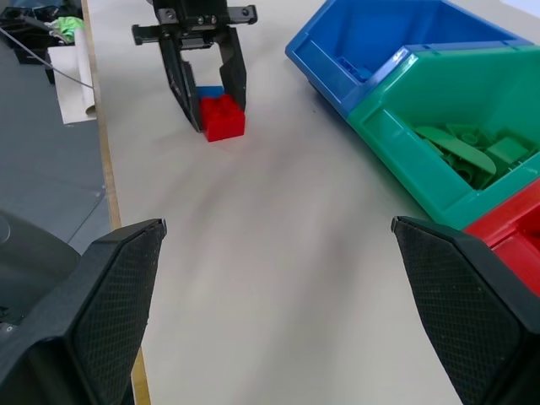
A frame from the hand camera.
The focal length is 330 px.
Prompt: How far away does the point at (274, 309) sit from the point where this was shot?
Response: 7.2 in

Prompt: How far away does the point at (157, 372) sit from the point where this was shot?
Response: 6.1 in

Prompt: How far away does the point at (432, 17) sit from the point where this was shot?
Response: 13.9 in

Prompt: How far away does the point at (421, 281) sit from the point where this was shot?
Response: 3.4 in

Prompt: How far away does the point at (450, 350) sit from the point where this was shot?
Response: 2.9 in

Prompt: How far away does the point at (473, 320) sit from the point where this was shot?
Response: 2.6 in

